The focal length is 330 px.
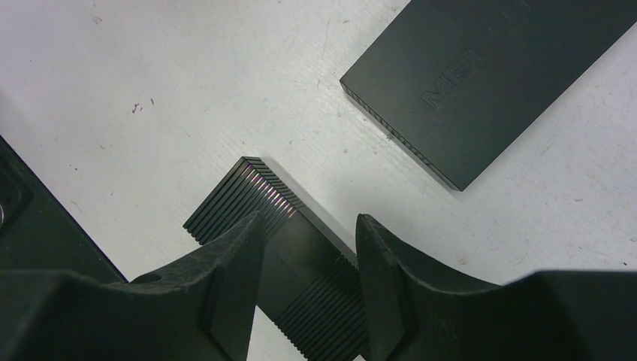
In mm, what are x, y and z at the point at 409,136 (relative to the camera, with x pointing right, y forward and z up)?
(55, 193, 26)

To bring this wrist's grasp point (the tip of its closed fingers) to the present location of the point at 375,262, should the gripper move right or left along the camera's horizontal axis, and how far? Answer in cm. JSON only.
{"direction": "right", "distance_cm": 2.2}

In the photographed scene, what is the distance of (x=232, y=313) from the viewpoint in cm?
9.0

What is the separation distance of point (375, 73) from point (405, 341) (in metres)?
0.162

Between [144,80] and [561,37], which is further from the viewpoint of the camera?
[144,80]

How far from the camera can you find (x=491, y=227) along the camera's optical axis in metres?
0.207

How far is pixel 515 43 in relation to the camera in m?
0.181

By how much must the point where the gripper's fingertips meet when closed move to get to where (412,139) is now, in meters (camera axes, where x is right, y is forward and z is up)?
(0.060, 0.043, 0.042)

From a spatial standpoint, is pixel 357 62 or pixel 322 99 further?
pixel 322 99

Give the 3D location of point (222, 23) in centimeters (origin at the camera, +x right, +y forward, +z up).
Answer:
(-7.1, 24.5, 11.8)

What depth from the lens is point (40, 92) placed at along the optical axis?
0.919 feet

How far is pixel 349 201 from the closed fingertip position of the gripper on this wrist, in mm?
81

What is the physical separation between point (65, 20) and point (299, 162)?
0.787ft

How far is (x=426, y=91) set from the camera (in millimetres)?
191

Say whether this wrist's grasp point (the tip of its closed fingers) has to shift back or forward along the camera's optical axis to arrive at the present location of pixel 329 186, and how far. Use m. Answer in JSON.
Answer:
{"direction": "forward", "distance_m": 0.079}

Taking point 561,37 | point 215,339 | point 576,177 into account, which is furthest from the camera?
point 576,177

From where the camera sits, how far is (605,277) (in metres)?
0.034

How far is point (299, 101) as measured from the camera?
23.3 centimetres

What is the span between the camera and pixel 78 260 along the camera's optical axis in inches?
10.70

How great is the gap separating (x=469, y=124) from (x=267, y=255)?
0.146m

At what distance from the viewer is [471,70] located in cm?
18.6

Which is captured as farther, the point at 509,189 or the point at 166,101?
the point at 166,101

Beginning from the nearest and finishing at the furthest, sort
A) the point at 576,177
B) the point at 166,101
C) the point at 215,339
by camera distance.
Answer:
1. the point at 215,339
2. the point at 576,177
3. the point at 166,101

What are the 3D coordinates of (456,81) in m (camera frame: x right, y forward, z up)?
(0.081, 0.188, 0.057)

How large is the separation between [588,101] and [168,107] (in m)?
0.287

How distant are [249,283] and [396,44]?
0.521 ft

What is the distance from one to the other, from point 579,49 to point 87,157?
1.154 feet
